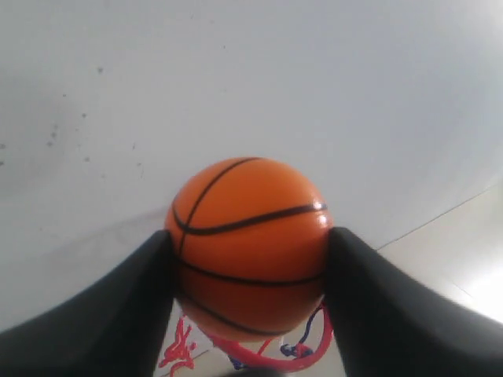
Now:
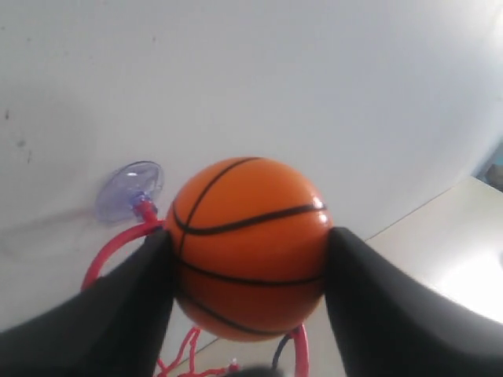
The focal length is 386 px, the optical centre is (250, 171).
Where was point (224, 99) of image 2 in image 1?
[270, 128]
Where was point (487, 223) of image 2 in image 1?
out of view
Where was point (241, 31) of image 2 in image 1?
[285, 79]
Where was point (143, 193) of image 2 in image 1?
hidden
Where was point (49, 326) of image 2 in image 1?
on the gripper
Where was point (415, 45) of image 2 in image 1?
[432, 71]
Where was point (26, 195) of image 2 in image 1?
[136, 201]
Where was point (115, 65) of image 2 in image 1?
[198, 113]
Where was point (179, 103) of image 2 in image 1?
[238, 134]
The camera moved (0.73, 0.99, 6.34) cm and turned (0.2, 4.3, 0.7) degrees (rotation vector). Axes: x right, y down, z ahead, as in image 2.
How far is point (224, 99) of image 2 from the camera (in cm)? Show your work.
Match in image 1: (270, 128)
Lens distortion: small
Without the rotation = (270, 128) rotated by (-0.2, -4.3, -0.7) degrees = (240, 129)
Shift in y = 129 - 99 = 30 px
Pixels from centre = 129 - 171 = -42 px
Depth = (focal length · move down - pixels from centre · move ahead) / shift = (386 · 0.99 - (-42) · 6.34) / 30 = (382.14 - (-266.28)) / 30 = 648.42 / 30 = 21.6 cm
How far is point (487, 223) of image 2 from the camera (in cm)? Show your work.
Match in image 1: out of view, so can't triangulate
Depth by eye ≈ 110.9 cm
